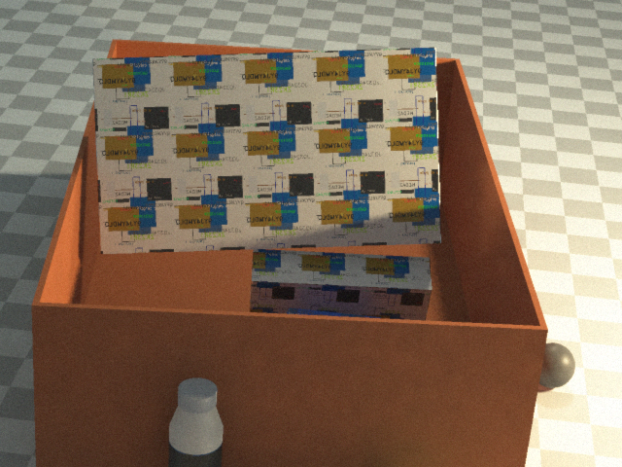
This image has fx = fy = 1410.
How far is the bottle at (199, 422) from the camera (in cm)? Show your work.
Real size ≈ 3.9 cm
Edges: (171, 421), (222, 423)
Size in the image = sqrt((222 - 171)^2 + (423 - 421)^2) = 51 px
Distance = focal length * real size / size in the image = 1410 * 3.9 / 51 = 107.8 cm
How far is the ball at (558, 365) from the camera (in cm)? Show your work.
Real size ≈ 4.0 cm
Edges: (555, 387), (562, 345)
Size in the image = sqrt((562 - 555)^2 + (387 - 345)^2) = 43 px
Distance = focal length * real size / size in the image = 1410 * 4.0 / 43 = 131.2 cm
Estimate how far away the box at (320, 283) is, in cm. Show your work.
Real size ≈ 16.7 cm
Edges: (251, 280), (431, 289)
Size in the image = sqrt((431 - 251)^2 + (289 - 280)^2) = 180 px
Distance = focal length * real size / size in the image = 1410 * 16.7 / 180 = 130.8 cm
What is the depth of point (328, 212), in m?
1.313
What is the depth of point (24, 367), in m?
1.305
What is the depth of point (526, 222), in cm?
164.6
